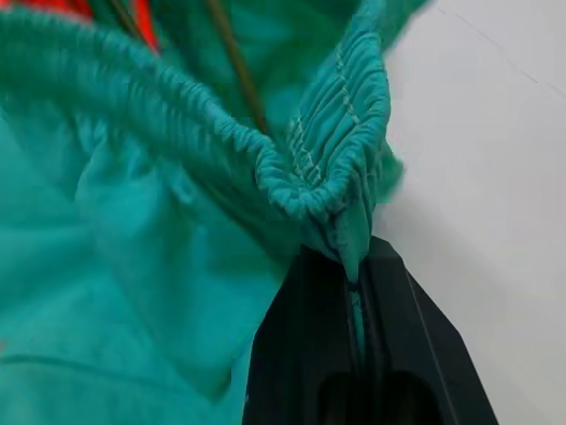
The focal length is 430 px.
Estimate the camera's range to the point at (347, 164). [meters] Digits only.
0.068
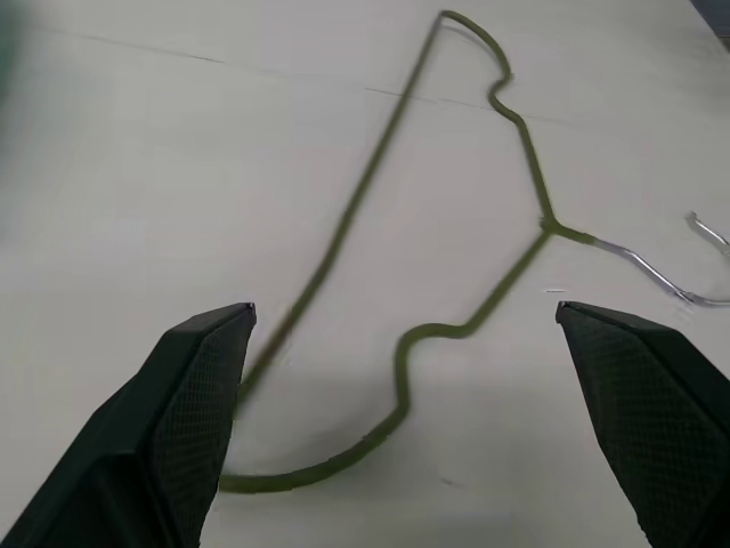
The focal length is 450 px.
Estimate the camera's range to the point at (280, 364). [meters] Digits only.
0.144
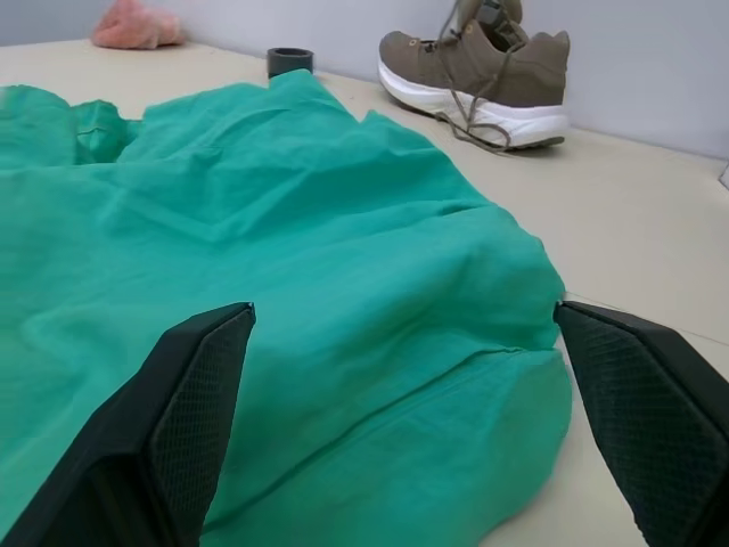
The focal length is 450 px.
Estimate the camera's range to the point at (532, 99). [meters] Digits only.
0.426
